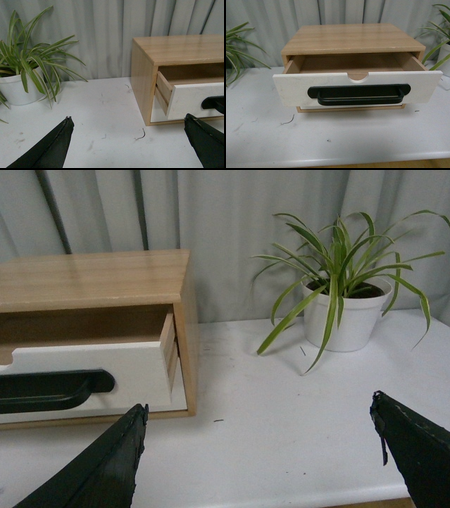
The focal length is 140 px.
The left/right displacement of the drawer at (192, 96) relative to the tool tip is 6 in right.
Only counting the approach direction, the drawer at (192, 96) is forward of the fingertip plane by 5 in.
